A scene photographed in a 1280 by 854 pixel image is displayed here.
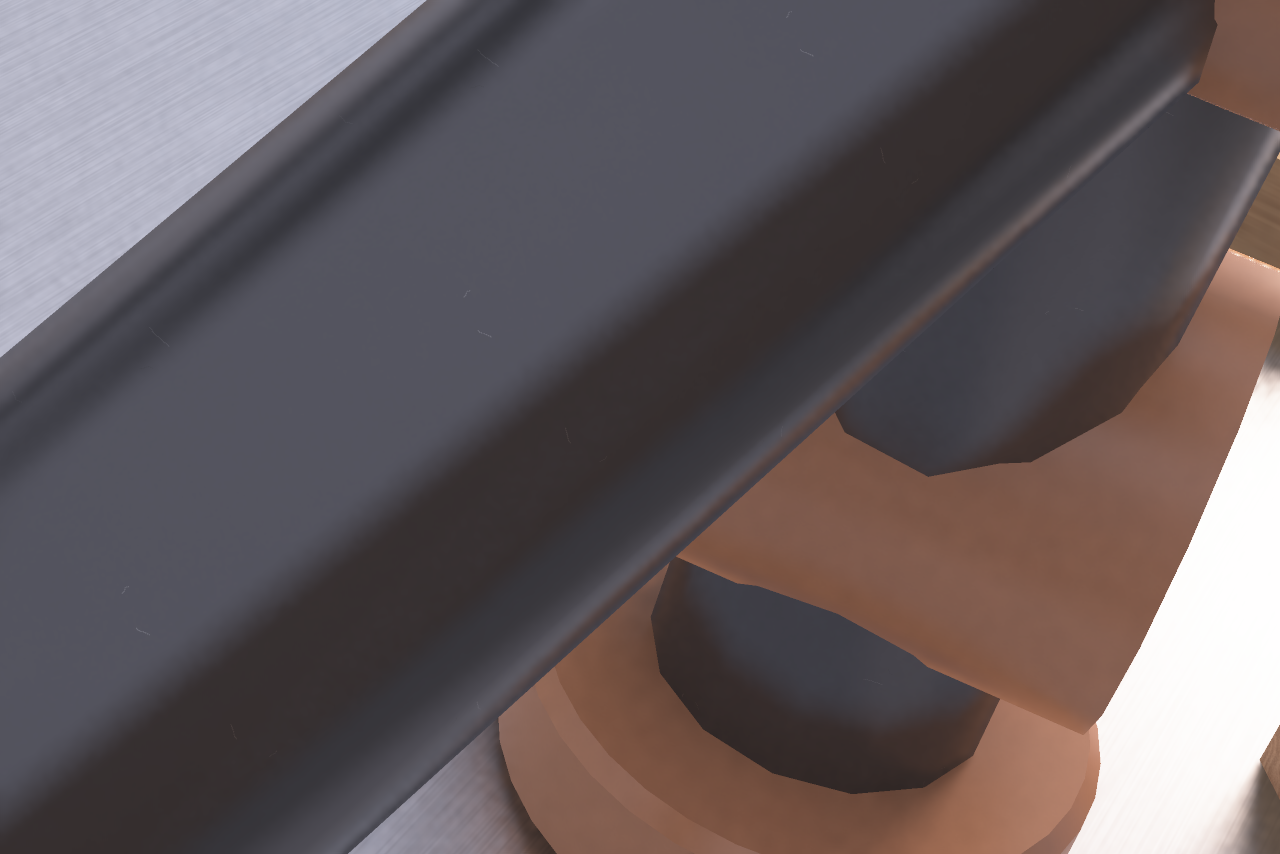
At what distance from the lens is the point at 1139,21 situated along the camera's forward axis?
1.103ft

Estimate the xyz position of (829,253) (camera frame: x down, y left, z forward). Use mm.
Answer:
(-22, -24, 322)

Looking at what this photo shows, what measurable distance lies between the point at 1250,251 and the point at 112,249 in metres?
0.37

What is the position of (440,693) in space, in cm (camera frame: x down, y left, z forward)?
(3.3, 2.5, 32.0)

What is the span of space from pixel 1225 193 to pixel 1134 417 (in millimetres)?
70

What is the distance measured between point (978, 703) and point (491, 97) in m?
0.27

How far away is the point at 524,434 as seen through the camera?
0.31m

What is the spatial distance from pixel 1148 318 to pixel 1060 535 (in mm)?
53

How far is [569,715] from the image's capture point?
1.795ft

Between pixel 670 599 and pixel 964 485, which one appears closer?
pixel 964 485

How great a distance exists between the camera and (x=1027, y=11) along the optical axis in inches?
12.85

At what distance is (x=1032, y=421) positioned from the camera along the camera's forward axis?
46.6 centimetres

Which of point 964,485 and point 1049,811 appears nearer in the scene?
point 964,485

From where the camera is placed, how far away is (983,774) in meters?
0.56

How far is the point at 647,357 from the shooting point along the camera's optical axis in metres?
0.32

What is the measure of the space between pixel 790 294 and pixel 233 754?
8.9cm

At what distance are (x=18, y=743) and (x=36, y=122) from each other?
460 mm

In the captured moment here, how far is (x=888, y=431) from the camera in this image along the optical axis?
0.48 m

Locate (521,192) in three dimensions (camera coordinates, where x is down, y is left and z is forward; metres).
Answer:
(-0.029, 0.014, 0.312)

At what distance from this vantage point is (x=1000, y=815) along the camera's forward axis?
0.56 meters
